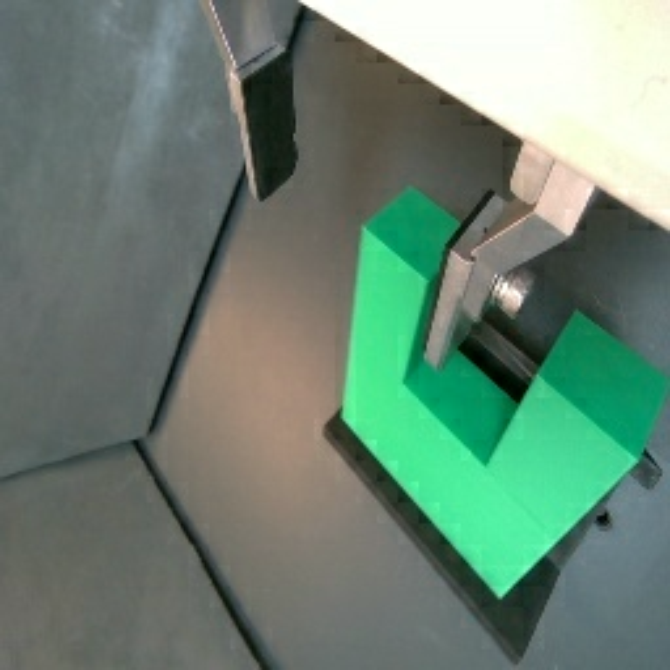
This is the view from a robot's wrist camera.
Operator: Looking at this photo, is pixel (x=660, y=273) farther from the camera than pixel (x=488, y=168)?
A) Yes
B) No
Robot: B) No
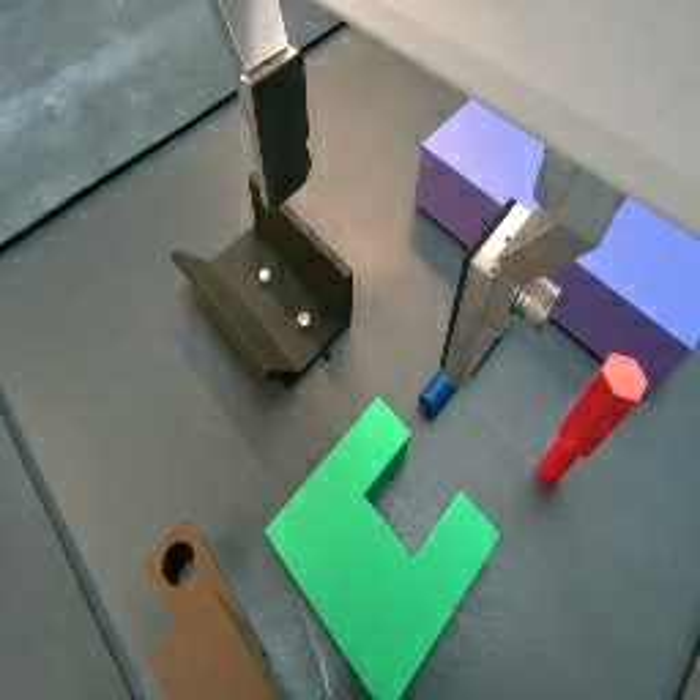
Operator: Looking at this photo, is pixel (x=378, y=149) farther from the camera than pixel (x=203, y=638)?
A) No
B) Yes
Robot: B) Yes
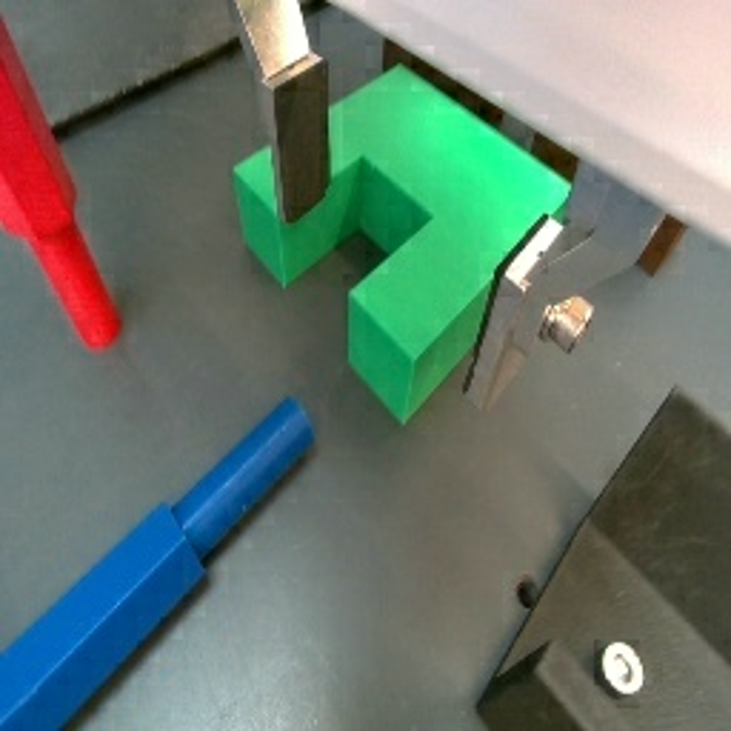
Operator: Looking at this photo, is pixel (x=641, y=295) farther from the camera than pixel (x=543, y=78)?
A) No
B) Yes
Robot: B) Yes
